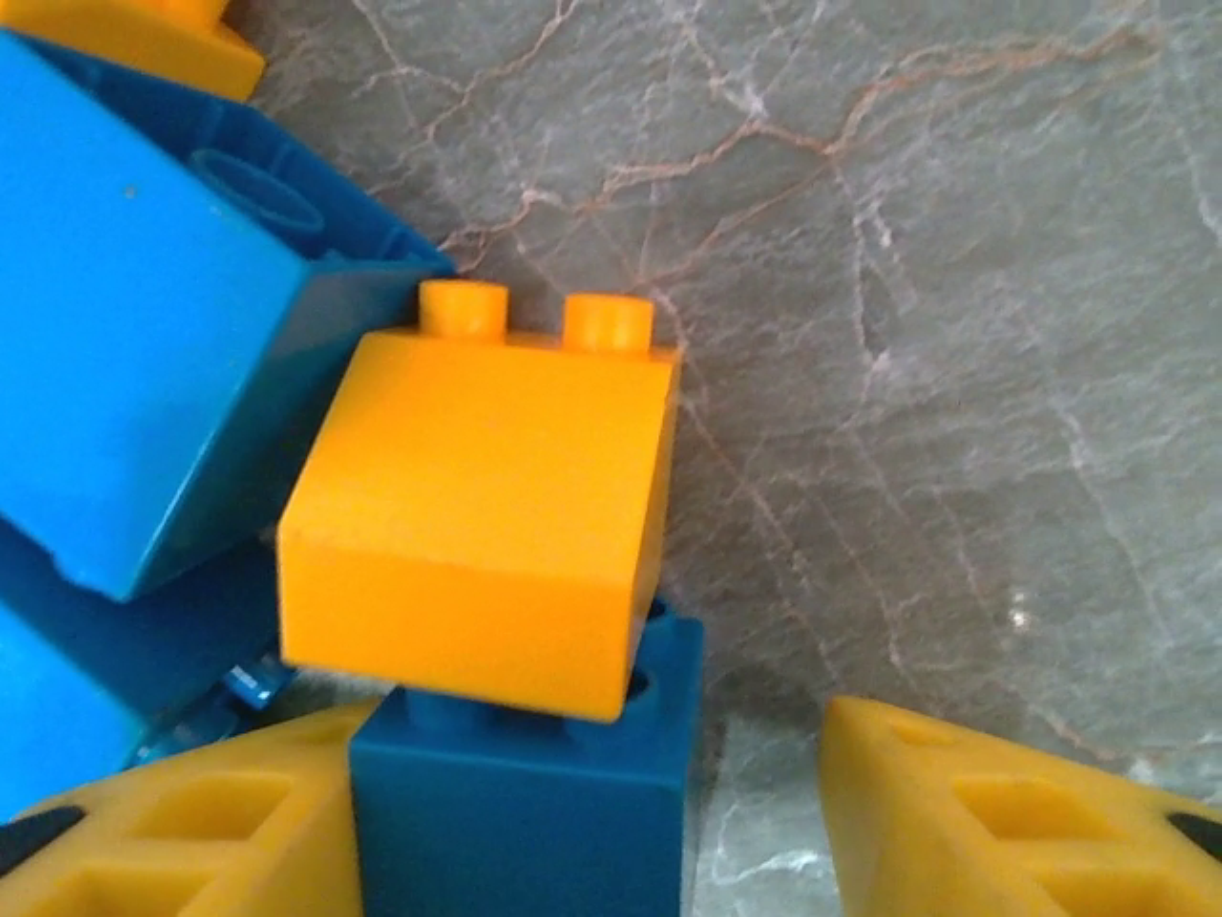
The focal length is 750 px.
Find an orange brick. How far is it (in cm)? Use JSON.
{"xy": [487, 507], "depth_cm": 6.4}
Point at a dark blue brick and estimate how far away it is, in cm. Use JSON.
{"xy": [526, 803], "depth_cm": 6.7}
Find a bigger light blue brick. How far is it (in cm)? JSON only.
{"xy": [134, 325], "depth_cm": 6.2}
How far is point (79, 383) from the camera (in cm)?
6.4
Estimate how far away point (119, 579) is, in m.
0.07
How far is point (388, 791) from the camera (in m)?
0.07
